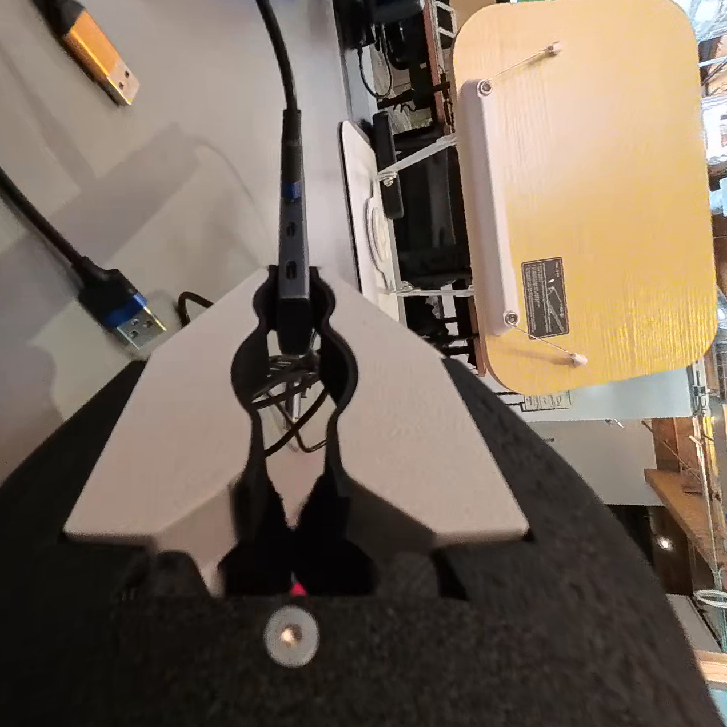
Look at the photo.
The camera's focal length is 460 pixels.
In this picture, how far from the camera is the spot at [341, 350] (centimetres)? around 10.0 centimetres
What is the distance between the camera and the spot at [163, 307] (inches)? around 6.8 inches
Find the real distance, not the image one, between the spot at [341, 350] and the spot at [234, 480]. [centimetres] around 3.9 centimetres
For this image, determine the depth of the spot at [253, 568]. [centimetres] around 21.8 centimetres
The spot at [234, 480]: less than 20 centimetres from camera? yes
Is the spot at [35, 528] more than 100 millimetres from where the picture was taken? no
